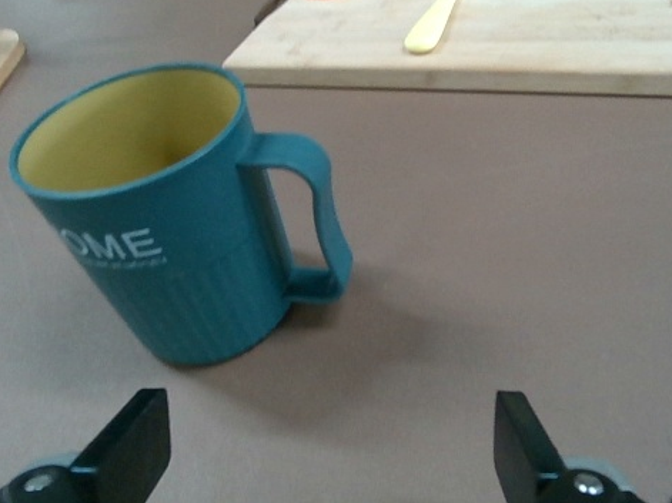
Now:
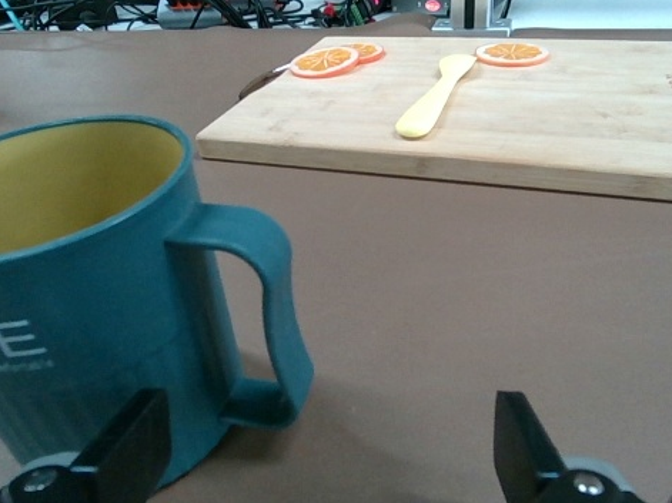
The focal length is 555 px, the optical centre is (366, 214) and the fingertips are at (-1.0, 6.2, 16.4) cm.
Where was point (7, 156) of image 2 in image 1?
[93, 105]
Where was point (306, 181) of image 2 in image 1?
[327, 100]
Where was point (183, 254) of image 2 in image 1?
[249, 174]
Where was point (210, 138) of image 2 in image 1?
[235, 66]
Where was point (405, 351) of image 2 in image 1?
[425, 238]
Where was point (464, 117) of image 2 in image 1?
[467, 28]
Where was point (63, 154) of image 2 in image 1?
[136, 101]
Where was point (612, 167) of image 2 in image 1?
[602, 68]
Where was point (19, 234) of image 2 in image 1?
[122, 165]
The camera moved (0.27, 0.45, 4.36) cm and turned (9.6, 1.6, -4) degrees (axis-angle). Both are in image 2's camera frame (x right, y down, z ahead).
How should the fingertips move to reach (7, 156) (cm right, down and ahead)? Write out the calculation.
Match in image 1: (93, 105)
Lens distortion: small
Without the rotation = (93, 105) rotated by (-9.6, -1.6, 4) degrees = (85, 179)
Shift in x = 85 − 7 = 78 px
Pixels from centre = 85 − 366 = -281 px
Depth = (focal length × move right − pixels from centre × move ahead) ÷ shift = (555 × 0.27 − (-281) × 4.36) ÷ 78 = (149.85 − (-1225.16)) ÷ 78 = 1375.01 ÷ 78 = 17.6 cm
Right of the camera ≈ -11.5 cm
Down from the camera ≈ -1.9 cm
From the fingertips = (right, down, depth) − fingertips = (-11.5, -1.9, 17.6) − (-1.0, 6.2, 16.4) = (-10.5, -8.1, 1.2) cm
Would the fingertips close on that exact spot? no
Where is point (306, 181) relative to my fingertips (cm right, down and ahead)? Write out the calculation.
Match in image 1: (327, 100)
Lens distortion: small, but the parallax is too slight for a reliable depth
Estimated depth ≈ 33.5 cm
Right of the camera = (x − centre x) × depth ÷ focal length = (306 − 366) × 33.5 ÷ 555 = -3.6 cm
Down from the camera = (y − centre y) × depth ÷ focal length = (181 − 214) × 33.5 ÷ 555 = -2.0 cm
From the fingertips = (right, down, depth) − fingertips = (-3.6, -2.0, 33.5) − (-1.0, 6.2, 16.4) = (-2.6, -8.2, 17.1) cm
Would the fingertips close on that exact spot? no
